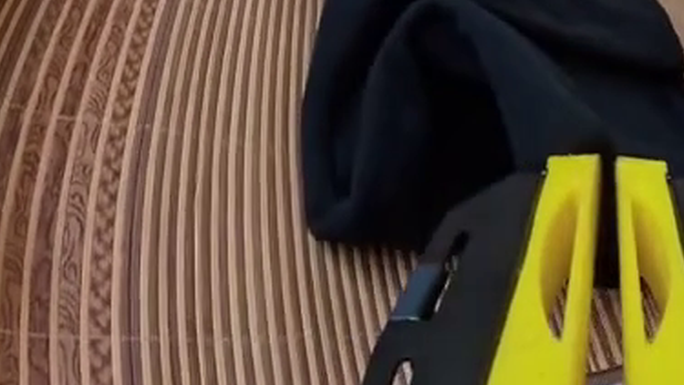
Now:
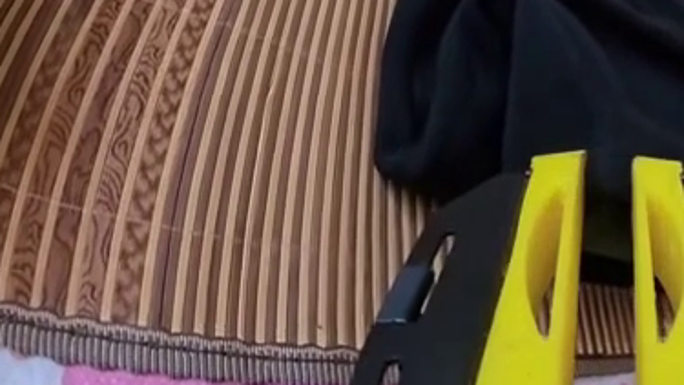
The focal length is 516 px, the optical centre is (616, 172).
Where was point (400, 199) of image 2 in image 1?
[338, 263]
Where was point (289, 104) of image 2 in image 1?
[218, 194]
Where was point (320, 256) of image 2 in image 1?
[270, 337]
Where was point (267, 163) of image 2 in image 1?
[206, 257]
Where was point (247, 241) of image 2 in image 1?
[200, 336]
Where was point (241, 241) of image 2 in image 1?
[195, 337]
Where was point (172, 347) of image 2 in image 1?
out of view
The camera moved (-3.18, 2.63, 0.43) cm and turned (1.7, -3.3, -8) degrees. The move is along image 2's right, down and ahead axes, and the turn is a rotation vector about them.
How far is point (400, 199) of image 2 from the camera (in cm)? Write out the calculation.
In image 1: (338, 263)
Lens distortion: too large to triangulate
Depth ≈ 28.7 cm
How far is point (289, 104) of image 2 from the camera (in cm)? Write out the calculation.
In image 1: (218, 194)
Lens distortion: too large to triangulate
Depth ≈ 25.0 cm
